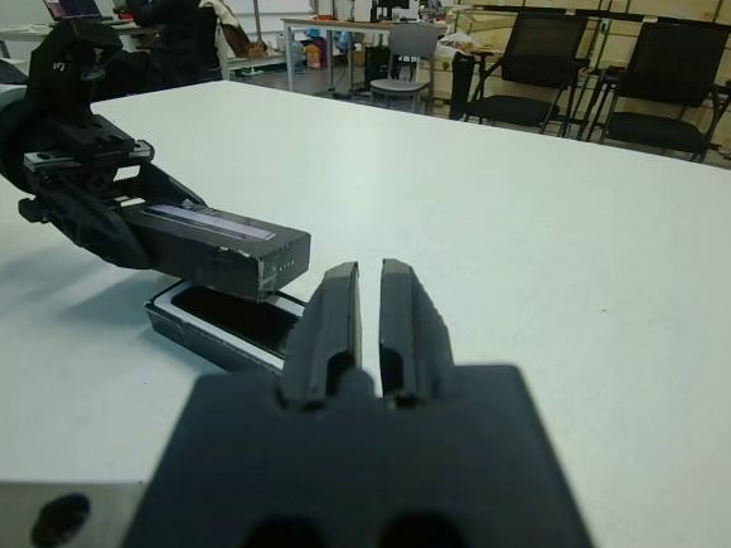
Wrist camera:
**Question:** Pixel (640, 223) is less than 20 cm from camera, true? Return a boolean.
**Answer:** false

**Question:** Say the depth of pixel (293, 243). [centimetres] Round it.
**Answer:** 21 cm from the camera.

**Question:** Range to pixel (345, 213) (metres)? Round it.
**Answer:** Somewhere near 0.35 m.

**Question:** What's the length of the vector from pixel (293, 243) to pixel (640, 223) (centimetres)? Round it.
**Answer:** They're about 33 cm apart.

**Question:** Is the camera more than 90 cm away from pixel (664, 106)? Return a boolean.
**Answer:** true

